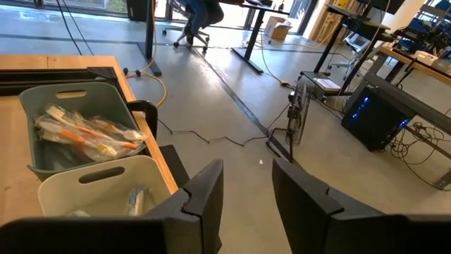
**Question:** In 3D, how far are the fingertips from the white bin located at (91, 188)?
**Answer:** 11.6 inches

